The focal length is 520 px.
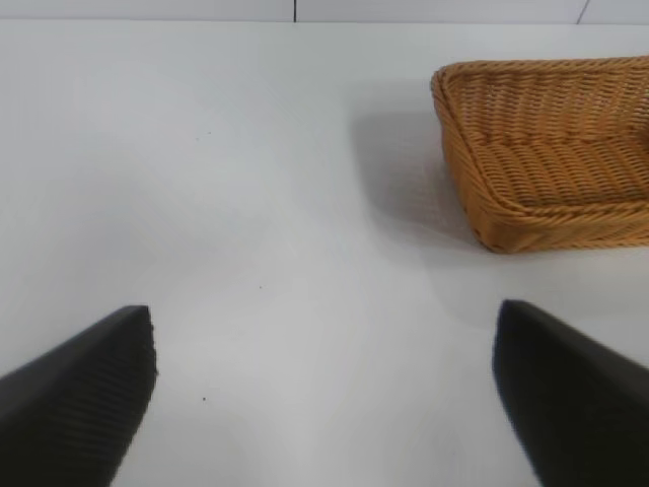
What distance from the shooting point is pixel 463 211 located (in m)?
0.493

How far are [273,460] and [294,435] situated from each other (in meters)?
0.020

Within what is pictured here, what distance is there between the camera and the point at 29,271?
0.421m

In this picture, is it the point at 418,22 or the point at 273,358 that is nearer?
the point at 273,358

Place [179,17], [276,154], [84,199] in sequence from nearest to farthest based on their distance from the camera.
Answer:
[84,199]
[276,154]
[179,17]

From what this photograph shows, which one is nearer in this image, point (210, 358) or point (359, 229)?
point (210, 358)

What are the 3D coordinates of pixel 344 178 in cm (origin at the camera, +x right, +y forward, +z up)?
(1.3, 51.0, 5.0)

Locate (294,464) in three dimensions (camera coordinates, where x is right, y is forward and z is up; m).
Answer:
(-0.024, 0.344, -0.153)

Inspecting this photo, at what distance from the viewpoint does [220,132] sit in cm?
53.8

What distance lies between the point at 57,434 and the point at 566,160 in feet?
1.750

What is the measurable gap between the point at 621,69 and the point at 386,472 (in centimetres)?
42.1

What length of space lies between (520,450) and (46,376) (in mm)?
88

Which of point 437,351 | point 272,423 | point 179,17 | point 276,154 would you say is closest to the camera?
point 272,423

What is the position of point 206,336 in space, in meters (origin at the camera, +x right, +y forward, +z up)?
(-0.094, 0.396, -0.080)

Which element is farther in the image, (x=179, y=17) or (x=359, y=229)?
(x=179, y=17)

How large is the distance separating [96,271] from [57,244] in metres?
0.047

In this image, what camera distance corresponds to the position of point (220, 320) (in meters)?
0.405

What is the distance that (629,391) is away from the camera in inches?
3.12

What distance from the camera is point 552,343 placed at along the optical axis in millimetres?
98

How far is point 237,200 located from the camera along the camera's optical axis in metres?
0.483

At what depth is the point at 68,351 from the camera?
0.305ft

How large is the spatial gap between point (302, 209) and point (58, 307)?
21.3 cm

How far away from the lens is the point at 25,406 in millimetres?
76
